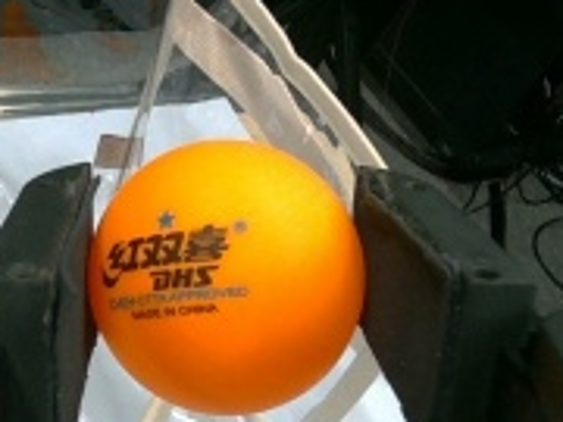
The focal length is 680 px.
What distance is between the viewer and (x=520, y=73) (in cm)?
152.7

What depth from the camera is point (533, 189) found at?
1797mm

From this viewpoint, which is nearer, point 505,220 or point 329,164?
point 329,164

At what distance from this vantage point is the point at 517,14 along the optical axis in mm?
1443

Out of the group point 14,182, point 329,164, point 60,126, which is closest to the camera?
point 329,164

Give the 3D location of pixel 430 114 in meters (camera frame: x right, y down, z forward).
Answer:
(0.337, -0.228, 1.653)

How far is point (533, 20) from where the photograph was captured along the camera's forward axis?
1.447 metres

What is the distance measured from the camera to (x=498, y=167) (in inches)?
66.95

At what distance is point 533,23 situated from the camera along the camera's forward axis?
4.757 feet

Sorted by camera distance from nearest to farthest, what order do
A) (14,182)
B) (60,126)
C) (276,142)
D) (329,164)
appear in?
(329,164) → (276,142) → (14,182) → (60,126)

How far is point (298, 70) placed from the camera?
0.254 meters

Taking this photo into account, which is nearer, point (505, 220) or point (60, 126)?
point (60, 126)

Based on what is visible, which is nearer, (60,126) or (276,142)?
(276,142)

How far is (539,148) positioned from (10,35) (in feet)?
5.266

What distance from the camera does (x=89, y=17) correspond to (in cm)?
35.7

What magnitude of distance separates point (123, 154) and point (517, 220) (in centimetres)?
142.5

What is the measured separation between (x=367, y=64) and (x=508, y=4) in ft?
1.048

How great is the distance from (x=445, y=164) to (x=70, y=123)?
130.9cm

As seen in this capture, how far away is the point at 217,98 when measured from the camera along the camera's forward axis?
555 mm

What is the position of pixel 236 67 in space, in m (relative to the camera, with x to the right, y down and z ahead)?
(-0.021, -0.066, 0.312)

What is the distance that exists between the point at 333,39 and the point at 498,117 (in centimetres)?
41.7

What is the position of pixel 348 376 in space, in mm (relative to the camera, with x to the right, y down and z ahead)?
(24, 63, 271)

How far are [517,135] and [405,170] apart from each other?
29.6 cm
